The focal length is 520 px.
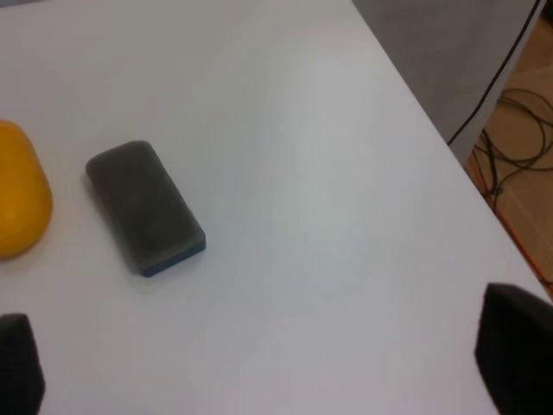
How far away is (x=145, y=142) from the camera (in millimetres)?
378

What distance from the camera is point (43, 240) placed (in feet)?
1.12

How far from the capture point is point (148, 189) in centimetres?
35.5

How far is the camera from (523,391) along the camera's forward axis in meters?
0.10

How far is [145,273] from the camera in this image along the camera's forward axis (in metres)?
0.33

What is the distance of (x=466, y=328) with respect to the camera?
331 millimetres

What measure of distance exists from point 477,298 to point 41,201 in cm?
28.7

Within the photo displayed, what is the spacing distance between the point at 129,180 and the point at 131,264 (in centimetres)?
6.0

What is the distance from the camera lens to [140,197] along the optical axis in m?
0.35

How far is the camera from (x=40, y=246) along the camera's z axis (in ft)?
1.11

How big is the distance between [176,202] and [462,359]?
0.673 feet

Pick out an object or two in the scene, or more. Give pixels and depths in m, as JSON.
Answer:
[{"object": "grey-blue block", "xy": [144, 208], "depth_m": 0.347}]

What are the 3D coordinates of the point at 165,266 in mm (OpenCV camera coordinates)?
(-70, 39, 332)

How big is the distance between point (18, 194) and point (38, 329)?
8.8 centimetres

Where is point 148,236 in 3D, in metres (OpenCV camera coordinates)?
(-0.081, 0.020, 0.337)
